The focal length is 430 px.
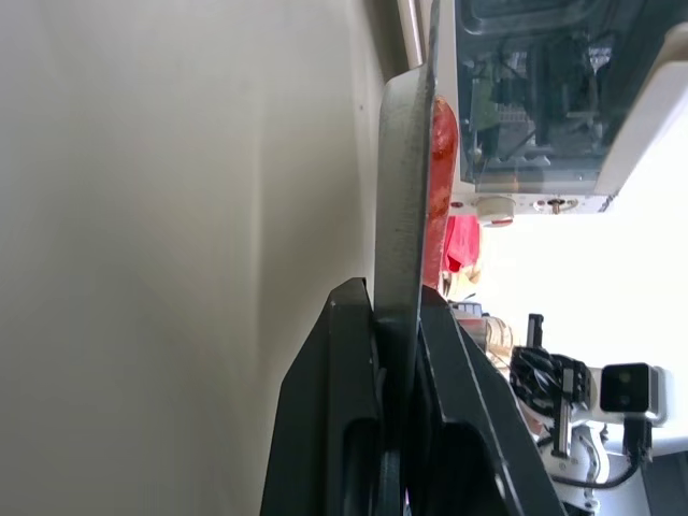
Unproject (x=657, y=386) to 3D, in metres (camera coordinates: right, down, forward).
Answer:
(0.242, 0.096, 0.319)

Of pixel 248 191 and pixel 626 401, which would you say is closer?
pixel 248 191

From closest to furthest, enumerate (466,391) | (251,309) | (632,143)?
(466,391)
(251,309)
(632,143)

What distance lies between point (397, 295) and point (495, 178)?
38.5cm

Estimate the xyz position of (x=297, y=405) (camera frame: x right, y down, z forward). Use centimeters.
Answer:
(-0.7, 2.1, 6.2)

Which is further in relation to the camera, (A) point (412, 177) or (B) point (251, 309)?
(B) point (251, 309)

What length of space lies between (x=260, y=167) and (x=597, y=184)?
0.39 m

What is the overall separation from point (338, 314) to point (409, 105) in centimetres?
3.7

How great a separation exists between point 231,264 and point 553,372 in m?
0.34

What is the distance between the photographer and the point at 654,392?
317 mm

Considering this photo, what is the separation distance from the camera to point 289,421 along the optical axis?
6.1 cm

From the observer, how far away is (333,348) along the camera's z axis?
6.7cm

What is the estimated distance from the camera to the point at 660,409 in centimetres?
31.5

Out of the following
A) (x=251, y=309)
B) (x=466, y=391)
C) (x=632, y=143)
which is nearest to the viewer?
(x=466, y=391)

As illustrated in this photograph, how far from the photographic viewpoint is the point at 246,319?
0.10 m

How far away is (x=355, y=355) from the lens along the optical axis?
6.6cm

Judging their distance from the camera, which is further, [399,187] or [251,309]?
[251,309]

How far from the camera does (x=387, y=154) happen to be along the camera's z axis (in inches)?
2.74

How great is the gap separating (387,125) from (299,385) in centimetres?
4.4

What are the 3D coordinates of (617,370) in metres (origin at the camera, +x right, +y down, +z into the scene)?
(0.222, 0.088, 0.337)

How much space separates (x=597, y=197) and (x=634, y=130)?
108 mm

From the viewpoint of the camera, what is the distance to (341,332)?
0.230ft

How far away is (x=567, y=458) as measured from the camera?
1.129ft
